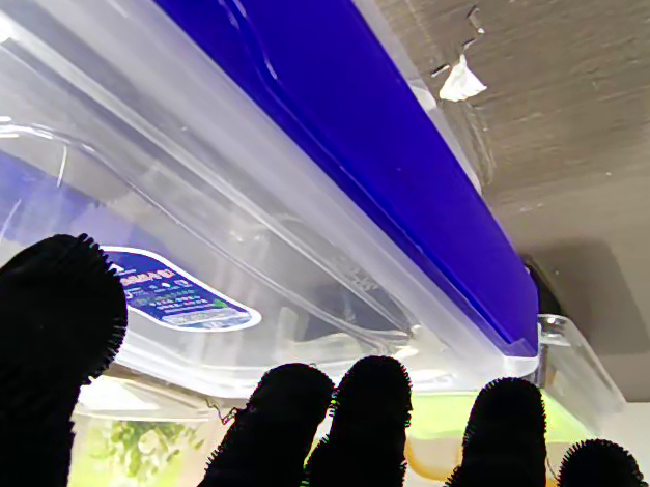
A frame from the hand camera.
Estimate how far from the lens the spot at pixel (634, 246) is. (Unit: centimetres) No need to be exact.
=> Around 25 cm
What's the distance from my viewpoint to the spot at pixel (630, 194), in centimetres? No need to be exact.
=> Around 21 cm
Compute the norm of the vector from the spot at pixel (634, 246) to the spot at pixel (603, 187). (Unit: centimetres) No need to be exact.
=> Around 5 cm
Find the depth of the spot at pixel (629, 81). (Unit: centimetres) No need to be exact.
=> Around 16 cm
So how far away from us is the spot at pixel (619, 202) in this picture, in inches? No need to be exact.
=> Around 9 in
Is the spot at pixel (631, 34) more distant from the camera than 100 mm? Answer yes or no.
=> Yes
